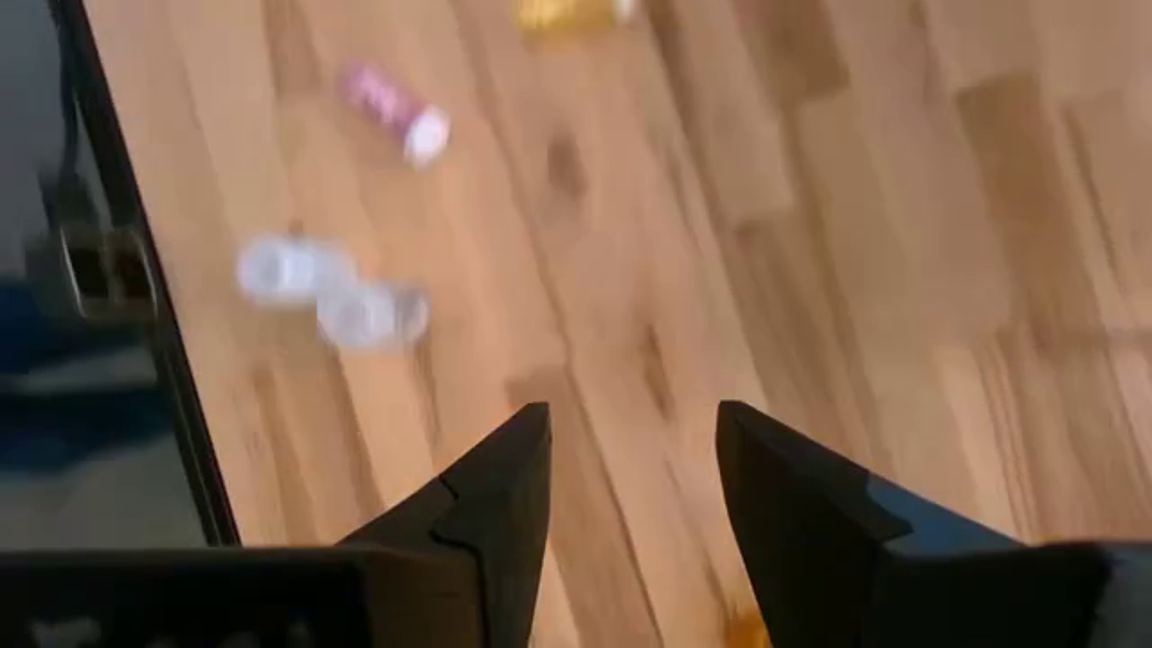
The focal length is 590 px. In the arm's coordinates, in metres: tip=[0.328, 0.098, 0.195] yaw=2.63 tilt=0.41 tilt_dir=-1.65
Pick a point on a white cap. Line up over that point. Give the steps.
White cap: pixel (429, 132)
Where the gripper would land: (676, 363)
Gap right in the picture ≈ -0.129 m
Gap up in the picture ≈ 0.122 m
Picture right, in the arm's axes = (cos(yaw), sin(yaw)) = (cos(2.63), sin(2.63)) = (-0.872, 0.490)
Picture up, in the arm's axes = (-sin(yaw), cos(yaw)) = (-0.490, -0.872)
Move = gap right * picture right + gap up * picture up = -0.129 * (-0.872, 0.490) + 0.122 * (-0.490, -0.872) = (0.053, -0.170) m
Target = tip + move = (0.328, 0.098) + (0.053, -0.170) = (0.381, -0.072) m
Length of the move = sqrt(0.053^2 + (-0.170)^2) = 0.178 m
Lined up already (within 0.02 m)? 0.178 >= 0.02, so no
